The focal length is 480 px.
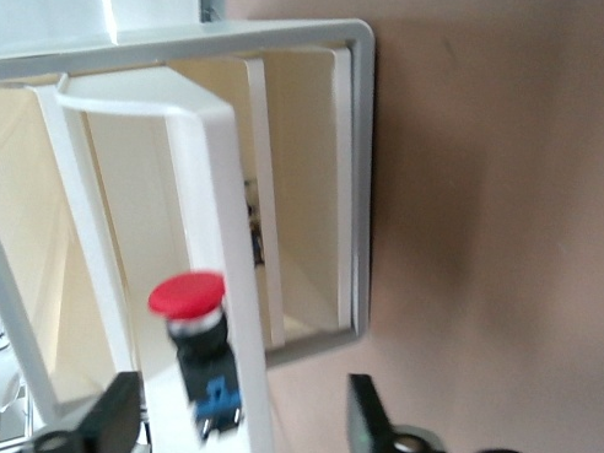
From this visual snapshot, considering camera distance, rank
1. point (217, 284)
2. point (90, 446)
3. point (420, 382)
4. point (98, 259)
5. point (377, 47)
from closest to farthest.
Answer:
point (90, 446), point (217, 284), point (98, 259), point (377, 47), point (420, 382)

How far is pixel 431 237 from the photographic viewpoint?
329mm

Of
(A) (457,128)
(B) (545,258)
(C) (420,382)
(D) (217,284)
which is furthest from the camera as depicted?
(C) (420,382)

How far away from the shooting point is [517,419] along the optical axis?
0.28 metres

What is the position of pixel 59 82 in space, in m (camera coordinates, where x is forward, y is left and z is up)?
(0.261, 0.137, 0.081)

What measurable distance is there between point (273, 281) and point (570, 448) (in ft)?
0.75

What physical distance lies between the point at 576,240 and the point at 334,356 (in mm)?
370

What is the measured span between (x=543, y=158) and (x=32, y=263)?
0.40 meters

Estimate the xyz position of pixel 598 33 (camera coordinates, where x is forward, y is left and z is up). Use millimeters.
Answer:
(195, -117, 76)

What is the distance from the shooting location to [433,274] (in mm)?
334

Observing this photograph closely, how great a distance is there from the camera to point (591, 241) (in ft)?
0.70

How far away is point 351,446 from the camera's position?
0.15 metres

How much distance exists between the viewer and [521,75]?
0.23 m

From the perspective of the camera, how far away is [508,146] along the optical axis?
0.25m

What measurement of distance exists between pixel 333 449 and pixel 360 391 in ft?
1.76

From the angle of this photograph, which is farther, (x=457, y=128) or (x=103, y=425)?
(x=457, y=128)

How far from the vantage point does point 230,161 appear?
0.576 feet

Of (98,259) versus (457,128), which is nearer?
(457,128)

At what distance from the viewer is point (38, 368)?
0.35 m

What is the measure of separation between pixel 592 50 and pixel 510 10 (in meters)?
0.05

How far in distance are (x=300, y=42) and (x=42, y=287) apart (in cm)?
32.1

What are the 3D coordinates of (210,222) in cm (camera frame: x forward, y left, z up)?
(18.3, 3.6, 0.1)

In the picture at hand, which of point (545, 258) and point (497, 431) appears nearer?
point (545, 258)
